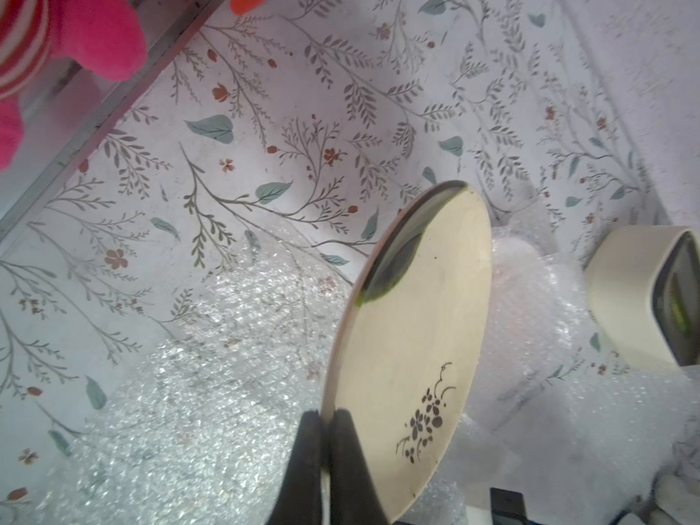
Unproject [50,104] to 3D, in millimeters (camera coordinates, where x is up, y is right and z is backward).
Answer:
(97, -196, -179)

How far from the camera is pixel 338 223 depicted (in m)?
0.256

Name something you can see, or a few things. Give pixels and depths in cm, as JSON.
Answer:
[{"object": "small dark flower motif", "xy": [436, 422], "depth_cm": 18.0}]

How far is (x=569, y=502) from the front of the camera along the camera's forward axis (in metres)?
0.420

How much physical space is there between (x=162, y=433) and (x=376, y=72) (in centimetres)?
32.7

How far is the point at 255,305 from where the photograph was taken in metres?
0.237

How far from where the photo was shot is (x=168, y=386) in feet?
0.722

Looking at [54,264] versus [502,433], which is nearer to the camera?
[54,264]

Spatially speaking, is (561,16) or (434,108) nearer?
(434,108)

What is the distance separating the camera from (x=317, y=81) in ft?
0.774

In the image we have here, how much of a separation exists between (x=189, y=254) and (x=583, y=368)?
0.478m

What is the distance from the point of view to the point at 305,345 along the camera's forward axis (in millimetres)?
255

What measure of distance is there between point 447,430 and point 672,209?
1.597 ft

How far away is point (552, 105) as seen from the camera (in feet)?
1.075

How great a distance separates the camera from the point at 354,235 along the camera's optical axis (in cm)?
26.2

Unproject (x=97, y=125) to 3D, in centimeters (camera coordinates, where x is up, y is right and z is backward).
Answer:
(8.7, -17.1, -18.9)

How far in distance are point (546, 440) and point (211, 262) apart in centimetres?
44.5

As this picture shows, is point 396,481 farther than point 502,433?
No
